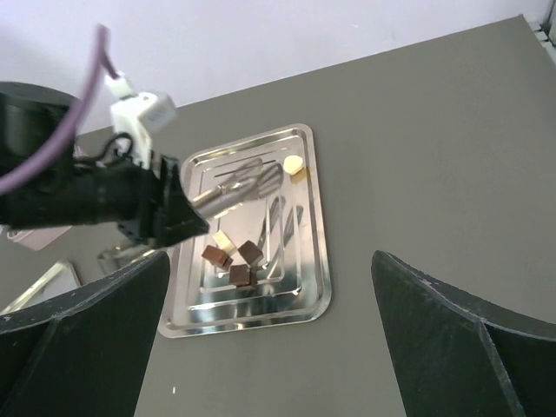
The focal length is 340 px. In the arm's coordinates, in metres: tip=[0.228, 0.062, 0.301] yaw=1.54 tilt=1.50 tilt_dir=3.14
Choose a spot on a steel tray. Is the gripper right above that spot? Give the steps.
Steel tray: pixel (292, 290)
Where the gripper would land: (362, 376)
Offset right in the image ≈ -0.077 m
Offset up in the image ≈ 0.110 m
Image right, in the arm's axes = (cos(yaw), sin(yaw)) = (cos(1.54), sin(1.54)) = (0.031, 1.000)
Image up, in the arm's axes = (-sin(yaw), cos(yaw)) = (-1.000, 0.031)
Move = offset right × image right + offset up × image up = -0.077 × (0.031, 1.000) + 0.110 × (-1.000, 0.031) = (-0.112, -0.074) m
Goal = tip + move = (0.228, 0.062) + (-0.112, -0.074) = (0.116, -0.012) m
Length of the move = √((-0.112)² + (-0.074)²) = 0.134 m
Lined up (within 0.02 m)? 0.134 ≥ 0.02, so no
